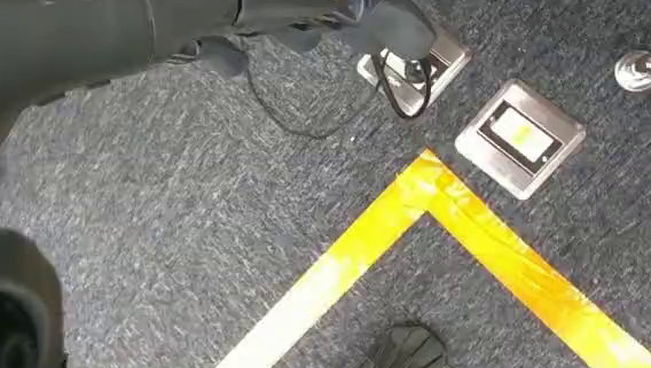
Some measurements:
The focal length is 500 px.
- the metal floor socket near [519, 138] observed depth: 64.6 cm.
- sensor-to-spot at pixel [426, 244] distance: 67.7 cm.
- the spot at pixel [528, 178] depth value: 63.9 cm.
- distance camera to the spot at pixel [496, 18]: 67.3 cm.
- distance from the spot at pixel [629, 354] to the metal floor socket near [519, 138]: 28.5 cm.
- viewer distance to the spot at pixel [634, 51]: 61.6 cm.
